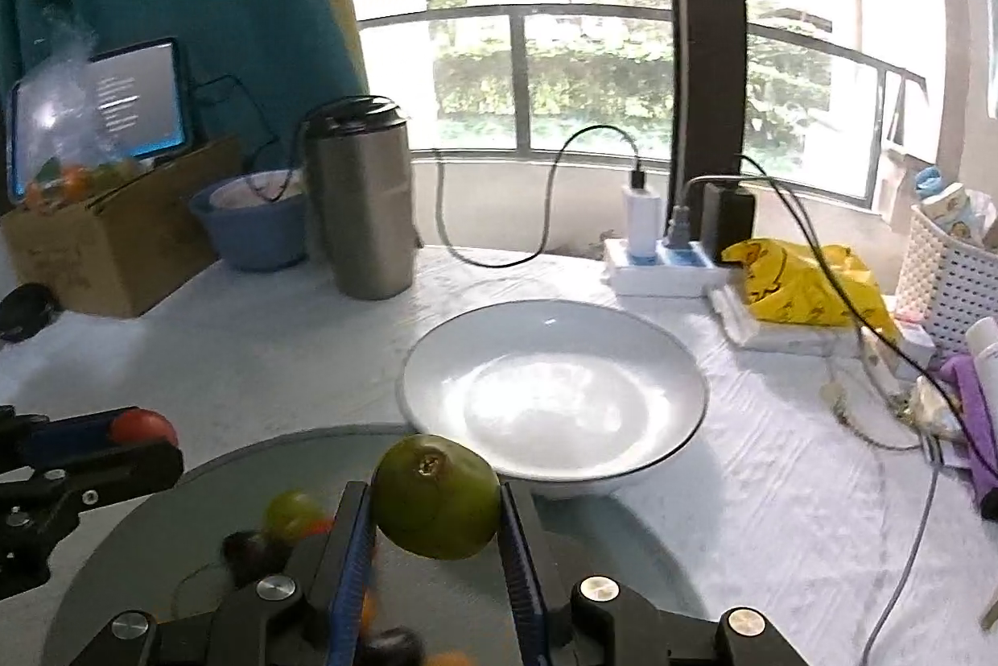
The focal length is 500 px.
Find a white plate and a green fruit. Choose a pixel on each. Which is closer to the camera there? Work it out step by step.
White plate: pixel (572, 395), depth ≈ 29.3 cm
Green fruit: pixel (434, 494), depth ≈ 10.5 cm
Compare the depths: 10.5 < 29.3
Answer: green fruit
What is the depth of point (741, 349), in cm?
32.1
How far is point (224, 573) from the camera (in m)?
0.21
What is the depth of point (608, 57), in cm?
152.2
